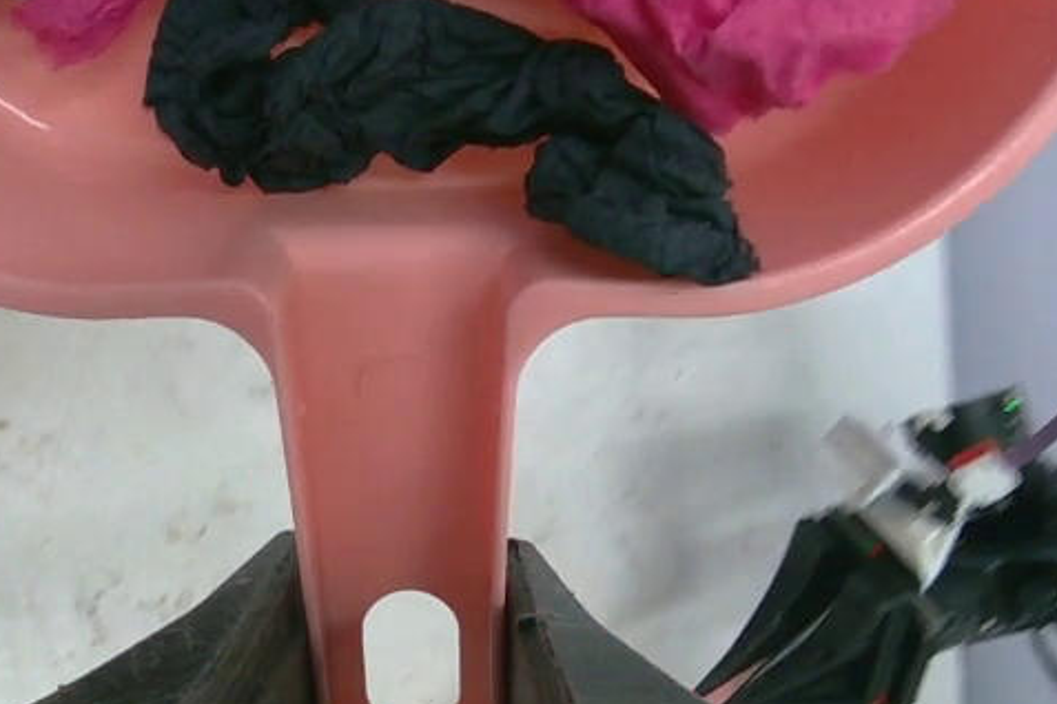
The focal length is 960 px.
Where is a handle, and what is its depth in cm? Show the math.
Location: (391, 357)
Opposite edges: (297, 539), (503, 532)
Span in pixels = sqrt((503 - 297)**2 + (539 - 532)**2) = 206 px
True span ~ 2.4 cm
Depth = focal length * true span / span in pixels = 960 * 2.4 / 206 = 11.2 cm
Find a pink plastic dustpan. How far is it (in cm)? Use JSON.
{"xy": [391, 280], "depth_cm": 10.0}
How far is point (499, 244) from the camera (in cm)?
10.2
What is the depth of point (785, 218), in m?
0.104
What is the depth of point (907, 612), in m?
0.431
